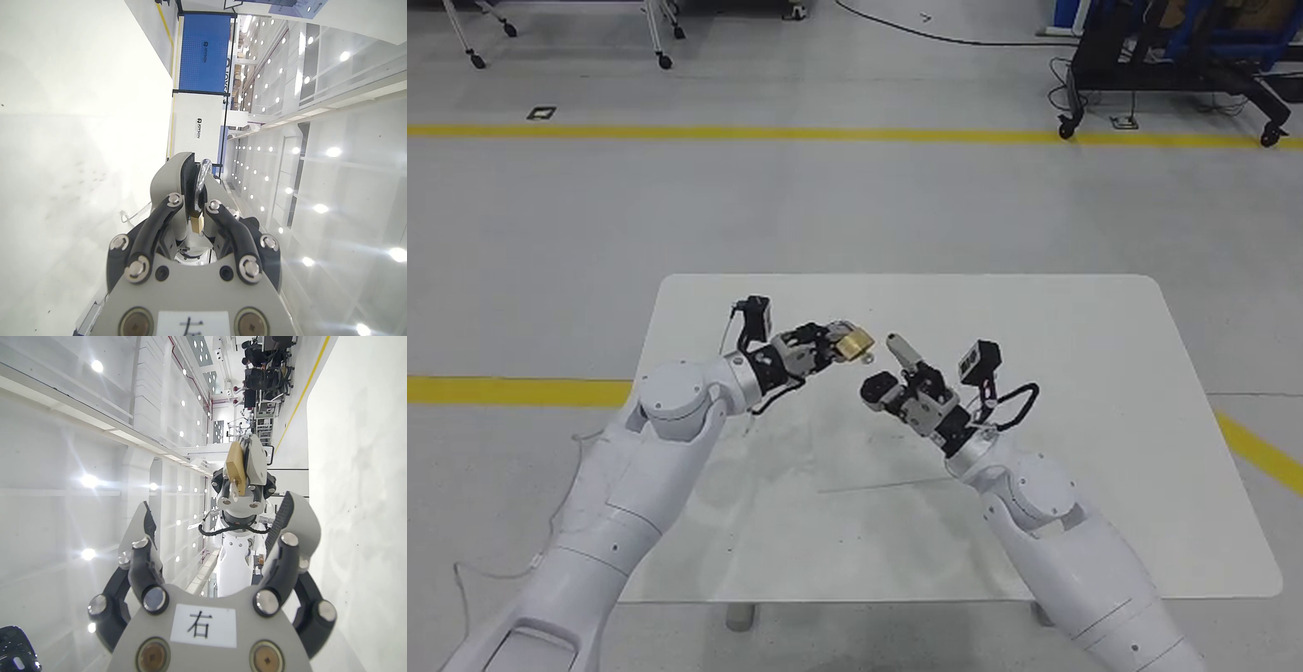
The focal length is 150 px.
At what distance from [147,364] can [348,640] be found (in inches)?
223.69

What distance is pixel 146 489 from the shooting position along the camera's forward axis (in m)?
4.403

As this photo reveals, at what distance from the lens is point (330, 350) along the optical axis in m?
1.472

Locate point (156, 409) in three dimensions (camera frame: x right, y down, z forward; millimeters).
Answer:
(-1387, -2840, 4319)

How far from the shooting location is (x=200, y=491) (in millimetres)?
7153

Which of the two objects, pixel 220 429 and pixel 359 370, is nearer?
pixel 359 370

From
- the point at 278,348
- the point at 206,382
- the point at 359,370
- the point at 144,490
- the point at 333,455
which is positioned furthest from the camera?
the point at 206,382

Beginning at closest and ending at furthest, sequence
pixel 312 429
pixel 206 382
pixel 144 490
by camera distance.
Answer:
1. pixel 312 429
2. pixel 144 490
3. pixel 206 382

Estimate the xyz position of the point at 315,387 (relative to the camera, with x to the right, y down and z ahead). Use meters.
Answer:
(0.309, -0.319, 0.374)

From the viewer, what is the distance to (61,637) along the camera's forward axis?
9.066ft

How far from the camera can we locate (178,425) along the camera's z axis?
17.973ft

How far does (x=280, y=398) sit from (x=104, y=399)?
4649 mm

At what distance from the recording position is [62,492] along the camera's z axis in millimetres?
2793

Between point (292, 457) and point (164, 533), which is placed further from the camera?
point (164, 533)

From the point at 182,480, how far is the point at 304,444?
172.41 inches

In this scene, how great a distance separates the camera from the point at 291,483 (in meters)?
2.115

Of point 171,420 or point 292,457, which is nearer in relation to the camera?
point 292,457

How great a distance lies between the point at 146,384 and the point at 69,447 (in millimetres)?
2635

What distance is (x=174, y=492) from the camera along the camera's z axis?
5.600 metres

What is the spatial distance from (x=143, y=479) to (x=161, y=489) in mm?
768

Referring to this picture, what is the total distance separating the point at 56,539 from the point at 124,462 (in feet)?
7.371

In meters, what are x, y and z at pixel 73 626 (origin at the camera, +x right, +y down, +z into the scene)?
(-2.741, 2.601, 2.989)

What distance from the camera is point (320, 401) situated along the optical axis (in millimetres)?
353
